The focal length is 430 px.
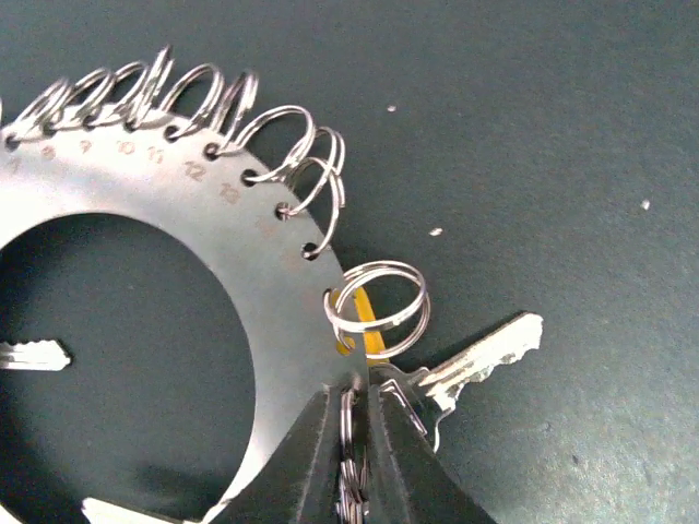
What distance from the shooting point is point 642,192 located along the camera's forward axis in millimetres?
94

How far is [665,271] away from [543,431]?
4.5 centimetres

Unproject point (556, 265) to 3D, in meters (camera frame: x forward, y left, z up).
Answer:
(0.097, -0.047, 0.000)

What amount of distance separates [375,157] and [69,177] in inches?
2.94

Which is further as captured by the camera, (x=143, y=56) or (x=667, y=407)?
(x=143, y=56)

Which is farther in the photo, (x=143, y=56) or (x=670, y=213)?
(x=143, y=56)

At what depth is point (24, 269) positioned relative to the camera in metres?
0.118

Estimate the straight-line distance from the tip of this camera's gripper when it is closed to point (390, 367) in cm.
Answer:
1.3

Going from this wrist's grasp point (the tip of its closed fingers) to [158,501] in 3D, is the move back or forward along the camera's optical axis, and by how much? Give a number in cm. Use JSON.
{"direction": "forward", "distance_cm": 1.8}

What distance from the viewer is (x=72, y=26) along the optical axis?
0.391 ft

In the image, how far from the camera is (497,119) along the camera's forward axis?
10.0 centimetres

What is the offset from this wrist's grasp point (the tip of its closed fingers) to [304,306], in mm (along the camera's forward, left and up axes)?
(0, 11, 24)

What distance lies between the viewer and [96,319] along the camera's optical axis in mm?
117

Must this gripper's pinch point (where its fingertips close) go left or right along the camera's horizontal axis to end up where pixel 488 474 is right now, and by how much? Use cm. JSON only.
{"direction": "right", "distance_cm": 3.2}

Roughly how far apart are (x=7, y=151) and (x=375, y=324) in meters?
0.101

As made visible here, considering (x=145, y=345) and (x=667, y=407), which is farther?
(x=145, y=345)

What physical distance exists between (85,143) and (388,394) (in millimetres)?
93

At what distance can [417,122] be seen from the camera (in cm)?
10.3

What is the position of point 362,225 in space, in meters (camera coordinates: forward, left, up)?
(0.105, -0.003, 0.010)

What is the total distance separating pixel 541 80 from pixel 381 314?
0.065 meters

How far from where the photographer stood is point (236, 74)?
0.111 meters

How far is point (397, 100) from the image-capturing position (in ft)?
0.340

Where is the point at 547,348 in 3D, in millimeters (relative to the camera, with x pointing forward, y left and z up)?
(97, -45, -19)

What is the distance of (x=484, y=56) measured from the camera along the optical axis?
0.100 m

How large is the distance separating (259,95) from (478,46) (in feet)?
0.180
